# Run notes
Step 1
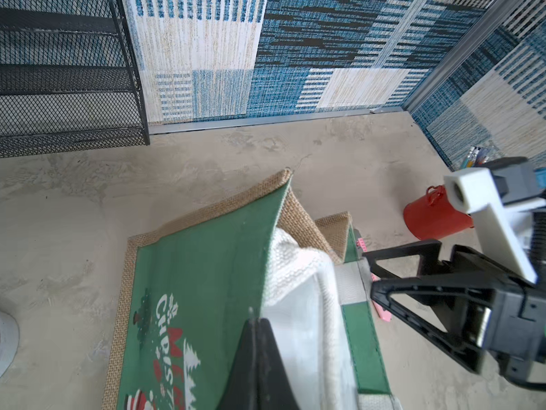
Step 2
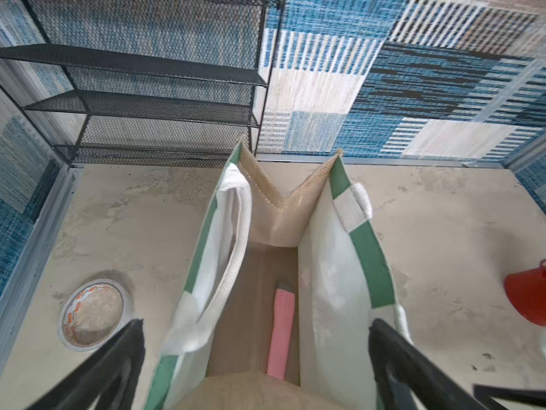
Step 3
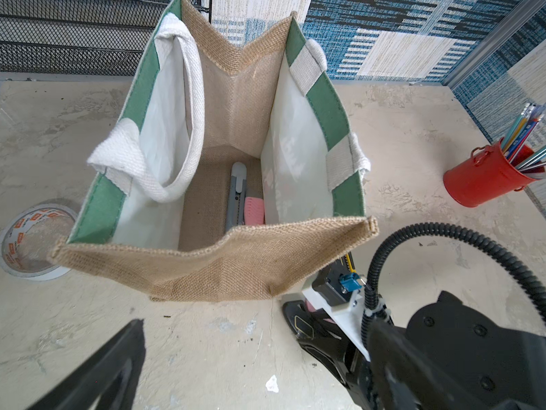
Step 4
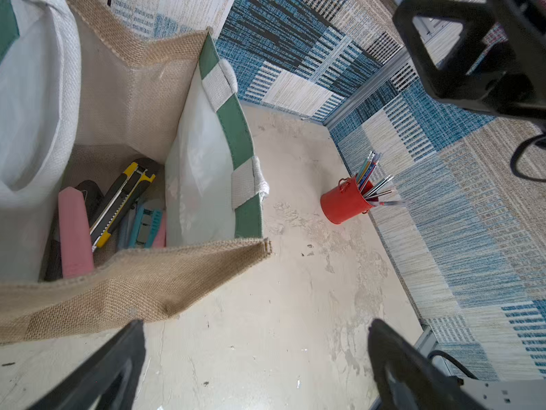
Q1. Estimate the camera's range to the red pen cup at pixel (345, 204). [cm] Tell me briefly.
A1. 61.7 centimeters or so.

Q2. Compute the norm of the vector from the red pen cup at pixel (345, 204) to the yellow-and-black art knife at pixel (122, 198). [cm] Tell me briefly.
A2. Around 50.6 centimeters, point to point.

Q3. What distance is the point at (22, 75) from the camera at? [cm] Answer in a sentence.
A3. The depth is 14.1 centimeters.

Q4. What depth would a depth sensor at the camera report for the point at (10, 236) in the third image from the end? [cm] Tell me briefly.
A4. Maybe 36.0 centimeters.

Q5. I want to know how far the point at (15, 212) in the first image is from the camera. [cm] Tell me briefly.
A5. Roughly 33.5 centimeters from the viewpoint.

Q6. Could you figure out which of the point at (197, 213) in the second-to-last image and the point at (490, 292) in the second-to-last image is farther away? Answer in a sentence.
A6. The point at (490, 292) in the second-to-last image is the more distant one.

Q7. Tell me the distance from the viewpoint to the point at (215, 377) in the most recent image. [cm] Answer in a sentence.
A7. It's roughly 32.1 centimeters from the lens.

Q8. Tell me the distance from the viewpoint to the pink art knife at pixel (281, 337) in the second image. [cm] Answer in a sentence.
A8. I'd estimate 36.5 centimeters.

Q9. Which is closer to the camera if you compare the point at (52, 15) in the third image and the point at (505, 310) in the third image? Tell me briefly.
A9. The point at (52, 15) in the third image, it seems.

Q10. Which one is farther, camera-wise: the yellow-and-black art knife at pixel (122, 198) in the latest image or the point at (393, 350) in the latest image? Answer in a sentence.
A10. The yellow-and-black art knife at pixel (122, 198) in the latest image is deeper.

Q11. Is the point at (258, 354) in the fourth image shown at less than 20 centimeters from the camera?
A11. No.

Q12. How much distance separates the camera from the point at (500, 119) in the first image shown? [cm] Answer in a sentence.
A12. The point at (500, 119) in the first image shown sits about 62.2 centimeters away.

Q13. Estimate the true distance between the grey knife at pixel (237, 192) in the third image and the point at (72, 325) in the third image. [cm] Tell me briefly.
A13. Straight line: 27.1 centimeters.

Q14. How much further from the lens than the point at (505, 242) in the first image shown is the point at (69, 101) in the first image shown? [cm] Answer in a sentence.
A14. It's 18.4 centimeters deeper.

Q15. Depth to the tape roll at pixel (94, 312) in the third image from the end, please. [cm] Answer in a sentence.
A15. The camera is 33.8 centimeters from the tape roll at pixel (94, 312) in the third image from the end.

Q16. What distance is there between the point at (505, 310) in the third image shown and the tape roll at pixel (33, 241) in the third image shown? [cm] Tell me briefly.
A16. roughly 77.4 centimeters

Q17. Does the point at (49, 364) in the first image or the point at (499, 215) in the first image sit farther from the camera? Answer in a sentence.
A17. That would be the point at (49, 364) in the first image.

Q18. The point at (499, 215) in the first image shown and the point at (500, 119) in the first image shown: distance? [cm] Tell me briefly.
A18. 62.9 centimeters

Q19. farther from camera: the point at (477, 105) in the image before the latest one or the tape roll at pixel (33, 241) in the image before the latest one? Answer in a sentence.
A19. The point at (477, 105) in the image before the latest one is deeper.

